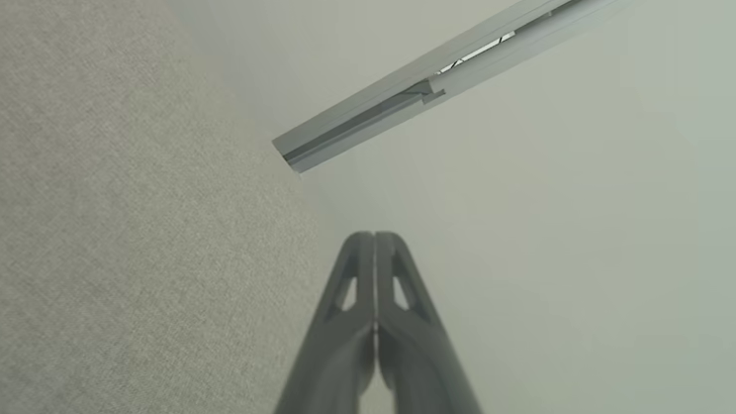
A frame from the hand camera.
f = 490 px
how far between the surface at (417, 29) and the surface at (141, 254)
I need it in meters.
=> 0.525m
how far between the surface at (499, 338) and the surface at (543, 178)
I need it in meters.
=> 0.351m
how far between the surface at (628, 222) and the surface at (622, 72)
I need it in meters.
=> 0.258m
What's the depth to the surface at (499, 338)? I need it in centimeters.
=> 94.1cm
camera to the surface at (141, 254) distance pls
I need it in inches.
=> 9.0in
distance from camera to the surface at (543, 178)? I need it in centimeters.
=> 76.4cm
